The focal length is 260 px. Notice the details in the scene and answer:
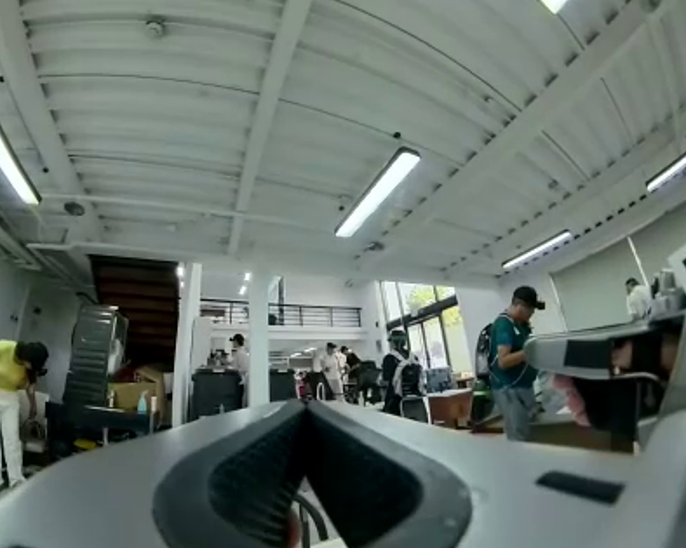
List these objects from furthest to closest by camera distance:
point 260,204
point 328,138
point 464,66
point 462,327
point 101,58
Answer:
point 462,327 → point 260,204 → point 328,138 → point 464,66 → point 101,58

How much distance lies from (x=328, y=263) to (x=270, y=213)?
1346 millimetres

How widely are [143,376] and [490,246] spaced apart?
5273 mm

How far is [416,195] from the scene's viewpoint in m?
2.832

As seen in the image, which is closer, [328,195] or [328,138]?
[328,138]

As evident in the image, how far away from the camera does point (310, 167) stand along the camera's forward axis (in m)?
2.262

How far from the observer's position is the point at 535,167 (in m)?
2.519

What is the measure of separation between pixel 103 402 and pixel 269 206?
9.596 feet

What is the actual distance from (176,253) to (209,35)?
7.935 feet

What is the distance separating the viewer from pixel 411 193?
9.186 ft

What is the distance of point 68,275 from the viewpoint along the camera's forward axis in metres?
2.764

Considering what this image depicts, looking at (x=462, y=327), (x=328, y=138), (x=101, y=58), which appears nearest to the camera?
(x=101, y=58)

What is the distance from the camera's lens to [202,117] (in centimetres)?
155.9

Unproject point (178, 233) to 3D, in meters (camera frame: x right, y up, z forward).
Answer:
(-2.011, 0.500, 2.823)

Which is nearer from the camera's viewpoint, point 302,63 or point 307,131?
point 302,63

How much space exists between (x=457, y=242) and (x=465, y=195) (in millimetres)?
1207

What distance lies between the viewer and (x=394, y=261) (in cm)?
438.4

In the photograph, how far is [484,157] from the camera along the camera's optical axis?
87.38 inches

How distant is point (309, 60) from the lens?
1.363 m

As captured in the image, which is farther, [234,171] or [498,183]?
[498,183]

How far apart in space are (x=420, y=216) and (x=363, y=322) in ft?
9.925

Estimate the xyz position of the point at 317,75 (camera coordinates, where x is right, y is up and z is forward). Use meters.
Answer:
(-0.126, 1.301, 1.474)

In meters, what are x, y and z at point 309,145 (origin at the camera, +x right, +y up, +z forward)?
(-0.256, 1.060, 2.011)
